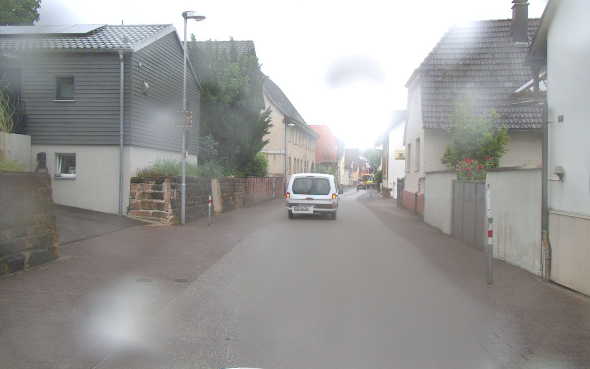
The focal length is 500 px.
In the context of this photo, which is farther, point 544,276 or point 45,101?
point 45,101

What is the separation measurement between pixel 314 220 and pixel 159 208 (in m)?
4.88

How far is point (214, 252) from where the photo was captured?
10556mm

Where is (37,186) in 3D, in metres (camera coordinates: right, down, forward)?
(-4.33, 0.08, 8.19)

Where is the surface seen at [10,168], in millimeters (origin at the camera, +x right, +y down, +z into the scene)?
(-4654, -208, 7973)

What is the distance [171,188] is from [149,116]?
2835mm

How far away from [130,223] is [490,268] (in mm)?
11010

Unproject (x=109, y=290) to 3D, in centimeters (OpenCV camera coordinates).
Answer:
(-253, 138, 660)

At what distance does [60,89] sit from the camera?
16.0m

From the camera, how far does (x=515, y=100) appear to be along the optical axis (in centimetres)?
901

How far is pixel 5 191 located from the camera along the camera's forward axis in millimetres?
7322

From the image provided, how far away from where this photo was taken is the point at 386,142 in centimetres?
4361

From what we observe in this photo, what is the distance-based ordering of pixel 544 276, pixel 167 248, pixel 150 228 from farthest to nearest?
pixel 150 228, pixel 167 248, pixel 544 276

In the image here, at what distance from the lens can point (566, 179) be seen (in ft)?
23.3

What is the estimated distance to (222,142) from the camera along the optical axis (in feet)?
80.0

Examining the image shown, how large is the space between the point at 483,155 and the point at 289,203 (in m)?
6.97

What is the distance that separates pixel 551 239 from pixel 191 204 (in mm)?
11931

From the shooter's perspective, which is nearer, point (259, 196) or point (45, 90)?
point (45, 90)

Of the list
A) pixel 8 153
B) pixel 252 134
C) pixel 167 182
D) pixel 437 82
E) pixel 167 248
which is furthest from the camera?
pixel 252 134

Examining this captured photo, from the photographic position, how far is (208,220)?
56.9 ft

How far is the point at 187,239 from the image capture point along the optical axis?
12439mm

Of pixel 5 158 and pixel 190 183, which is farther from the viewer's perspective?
pixel 190 183

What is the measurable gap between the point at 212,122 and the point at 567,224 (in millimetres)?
19041
